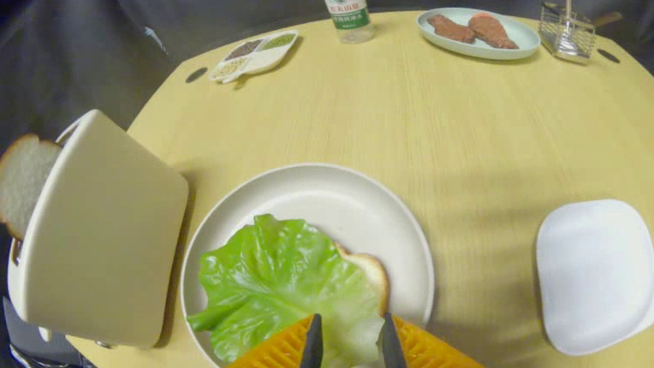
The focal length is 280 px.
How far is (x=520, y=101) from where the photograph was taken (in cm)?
27.0

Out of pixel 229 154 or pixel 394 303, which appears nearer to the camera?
pixel 394 303

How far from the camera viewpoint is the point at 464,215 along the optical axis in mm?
209

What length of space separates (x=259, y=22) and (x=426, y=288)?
838 mm

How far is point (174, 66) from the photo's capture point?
75.5 cm

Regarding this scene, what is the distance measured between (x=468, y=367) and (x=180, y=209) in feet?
1.006

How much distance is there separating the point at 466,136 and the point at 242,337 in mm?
284

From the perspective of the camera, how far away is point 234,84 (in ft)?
1.499

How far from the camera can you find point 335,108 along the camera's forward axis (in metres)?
0.333

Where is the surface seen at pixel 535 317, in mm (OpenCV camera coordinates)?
(151, 109, 141)

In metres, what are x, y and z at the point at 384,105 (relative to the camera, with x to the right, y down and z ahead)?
(0.065, -0.107, 0.314)

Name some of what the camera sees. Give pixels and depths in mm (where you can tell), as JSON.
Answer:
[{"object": "green lettuce leaf", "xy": [271, 279], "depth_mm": 184}, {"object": "small wire basket", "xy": [566, 31]}, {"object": "white square tray", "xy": [596, 276], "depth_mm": 135}, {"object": "cream toaster", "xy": [100, 235]}, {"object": "wooden table", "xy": [490, 141], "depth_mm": 246}, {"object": "round cream plate", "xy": [335, 189], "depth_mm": 244}]

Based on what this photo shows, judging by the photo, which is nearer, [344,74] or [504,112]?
[504,112]

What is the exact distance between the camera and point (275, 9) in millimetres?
630

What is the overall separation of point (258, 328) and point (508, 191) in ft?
0.779

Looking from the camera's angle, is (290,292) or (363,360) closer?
(363,360)

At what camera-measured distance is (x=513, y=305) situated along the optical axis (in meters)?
0.153

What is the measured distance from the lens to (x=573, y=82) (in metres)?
0.273
